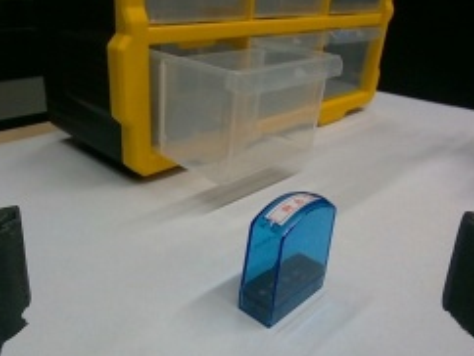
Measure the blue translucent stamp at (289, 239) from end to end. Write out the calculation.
Actual size ~ 6.7 cm
Edges: (274, 323), (298, 192)
Apparent size = sqrt((298 - 274)**2 + (323 - 192)**2) = 133 px
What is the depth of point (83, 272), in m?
0.249
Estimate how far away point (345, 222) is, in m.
0.310
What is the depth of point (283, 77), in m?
0.286
